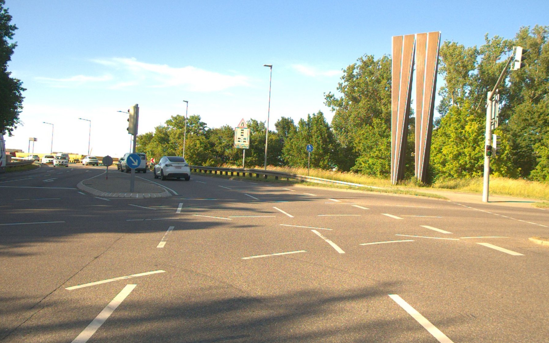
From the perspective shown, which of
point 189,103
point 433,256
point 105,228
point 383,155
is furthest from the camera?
point 383,155

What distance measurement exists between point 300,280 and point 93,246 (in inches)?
162

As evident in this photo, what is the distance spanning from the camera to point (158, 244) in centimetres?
919

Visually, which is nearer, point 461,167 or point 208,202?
point 208,202

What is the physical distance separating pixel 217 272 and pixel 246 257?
48.8 inches

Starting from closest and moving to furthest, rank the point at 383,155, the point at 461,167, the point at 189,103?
the point at 189,103, the point at 461,167, the point at 383,155

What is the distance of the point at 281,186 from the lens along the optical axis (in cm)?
2986

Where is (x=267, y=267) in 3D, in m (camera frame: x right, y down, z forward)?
(-0.10, 1.41, 7.56)

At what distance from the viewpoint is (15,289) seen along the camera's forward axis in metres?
5.86

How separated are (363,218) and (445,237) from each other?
151 inches

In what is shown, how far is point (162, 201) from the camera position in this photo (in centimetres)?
1819

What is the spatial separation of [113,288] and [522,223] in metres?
13.8

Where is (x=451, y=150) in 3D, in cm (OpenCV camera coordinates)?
(2418, -280, 6680)

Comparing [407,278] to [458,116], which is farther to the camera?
[458,116]

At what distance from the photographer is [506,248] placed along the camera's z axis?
9.87 metres

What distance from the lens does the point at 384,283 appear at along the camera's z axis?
6.69 metres

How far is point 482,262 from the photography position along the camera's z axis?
830 centimetres

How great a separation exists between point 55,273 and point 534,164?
77587mm

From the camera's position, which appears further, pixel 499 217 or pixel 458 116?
pixel 458 116

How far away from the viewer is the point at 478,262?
328 inches

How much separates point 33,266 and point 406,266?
18.5ft

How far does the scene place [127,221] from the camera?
41.6ft

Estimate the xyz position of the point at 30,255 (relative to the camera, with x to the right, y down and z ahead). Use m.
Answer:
(-3.90, 1.27, 7.90)
